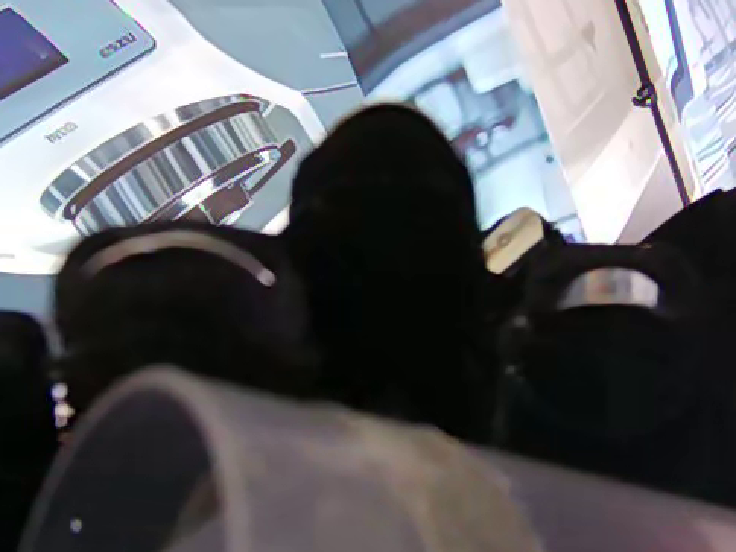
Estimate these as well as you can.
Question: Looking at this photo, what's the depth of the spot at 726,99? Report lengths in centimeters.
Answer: 204.4

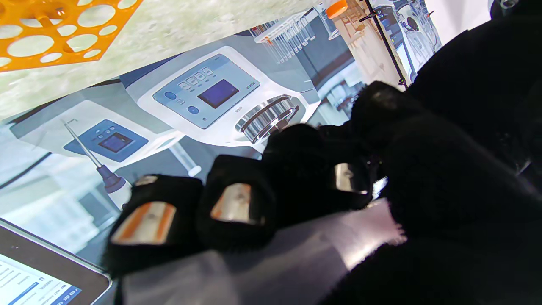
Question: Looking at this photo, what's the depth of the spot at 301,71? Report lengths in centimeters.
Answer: 108.8

